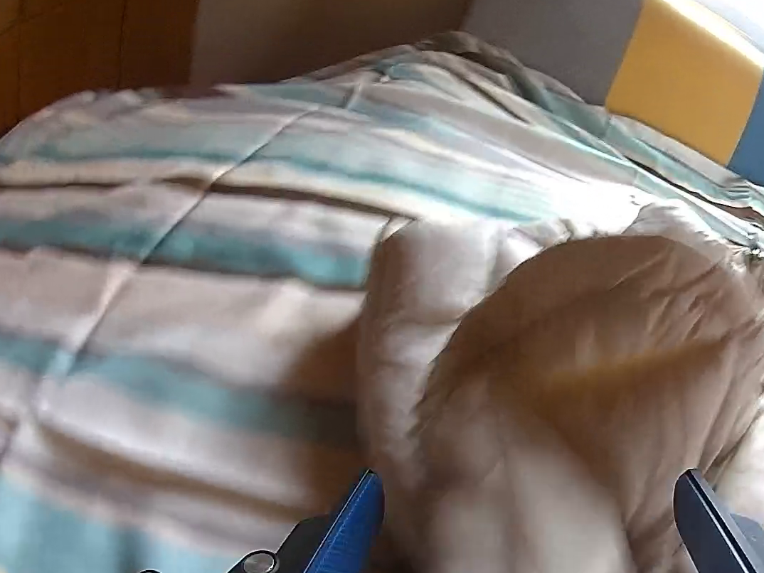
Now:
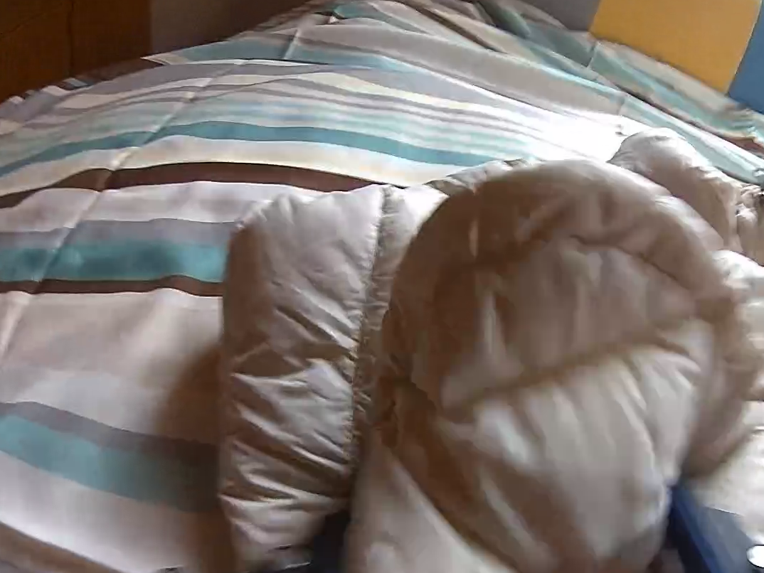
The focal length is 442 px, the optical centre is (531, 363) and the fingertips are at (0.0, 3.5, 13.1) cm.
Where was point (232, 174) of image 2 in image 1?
[329, 202]
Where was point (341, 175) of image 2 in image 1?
[422, 216]
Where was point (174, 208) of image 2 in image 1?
[281, 220]
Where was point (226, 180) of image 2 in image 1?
[325, 206]
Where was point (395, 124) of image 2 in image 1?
[456, 181]
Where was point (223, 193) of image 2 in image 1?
[325, 215]
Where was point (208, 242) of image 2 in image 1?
[318, 251]
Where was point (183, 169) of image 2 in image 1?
[284, 190]
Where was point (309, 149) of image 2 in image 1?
[390, 191]
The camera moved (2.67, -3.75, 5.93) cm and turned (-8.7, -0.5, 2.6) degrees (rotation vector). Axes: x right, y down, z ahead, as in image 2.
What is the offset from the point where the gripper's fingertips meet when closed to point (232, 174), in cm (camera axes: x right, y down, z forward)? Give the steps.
Same point in image 1: (329, 202)
Lens distortion: too large to triangulate
Depth ≈ 19.1 cm
Right of the camera ≈ -16.9 cm
Down from the camera ≈ -10.8 cm
From the fingertips = (right, down, depth) − fingertips = (-16.9, -10.8, 19.1) − (0.0, 3.5, 13.1) = (-16.9, -14.3, 6.0) cm
Would the fingertips close on that exact spot? no
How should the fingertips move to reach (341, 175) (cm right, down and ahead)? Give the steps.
Same point in image 1: (422, 216)
Lens distortion: too large to triangulate
Depth ≈ 21.8 cm
Right of the camera ≈ -10.8 cm
Down from the camera ≈ -10.7 cm
From the fingertips = (right, down, depth) − fingertips = (-10.8, -10.7, 21.8) − (0.0, 3.5, 13.1) = (-10.8, -14.2, 8.7) cm
Would the fingertips close on that exact spot? no
